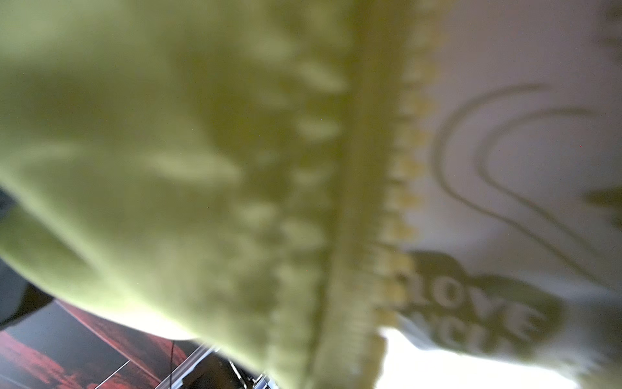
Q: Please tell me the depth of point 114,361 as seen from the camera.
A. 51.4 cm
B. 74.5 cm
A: A
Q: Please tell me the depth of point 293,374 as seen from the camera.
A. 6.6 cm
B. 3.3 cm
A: A
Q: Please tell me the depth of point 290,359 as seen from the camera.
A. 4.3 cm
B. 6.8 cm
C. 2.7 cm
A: B
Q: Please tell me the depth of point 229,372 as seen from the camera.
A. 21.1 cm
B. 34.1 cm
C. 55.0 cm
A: B
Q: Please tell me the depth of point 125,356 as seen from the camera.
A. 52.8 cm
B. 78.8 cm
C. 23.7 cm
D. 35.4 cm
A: A
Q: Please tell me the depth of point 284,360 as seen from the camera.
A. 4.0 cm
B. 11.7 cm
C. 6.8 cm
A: C
